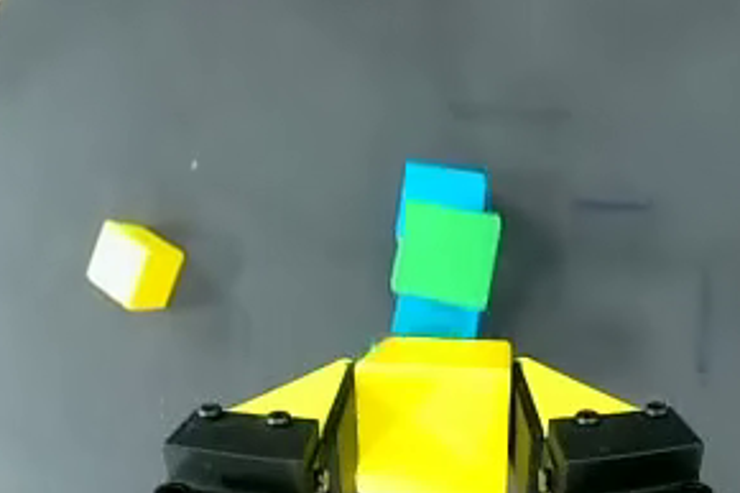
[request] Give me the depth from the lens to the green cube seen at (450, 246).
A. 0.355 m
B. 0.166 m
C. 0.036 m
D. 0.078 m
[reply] B. 0.166 m
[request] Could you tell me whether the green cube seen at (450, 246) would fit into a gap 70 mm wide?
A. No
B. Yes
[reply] B. Yes
